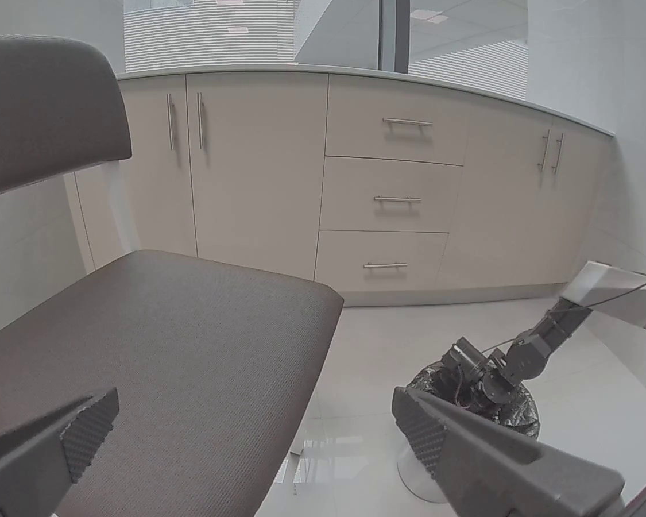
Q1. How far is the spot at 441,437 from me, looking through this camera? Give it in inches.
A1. 3.1 inches

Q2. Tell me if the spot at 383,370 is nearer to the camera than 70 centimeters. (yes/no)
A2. no

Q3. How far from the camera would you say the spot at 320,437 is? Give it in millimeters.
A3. 658 millimeters

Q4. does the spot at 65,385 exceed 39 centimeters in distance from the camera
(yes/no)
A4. no

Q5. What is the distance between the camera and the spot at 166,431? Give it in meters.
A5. 0.188 meters

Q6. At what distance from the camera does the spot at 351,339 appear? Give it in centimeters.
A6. 99.1 centimeters

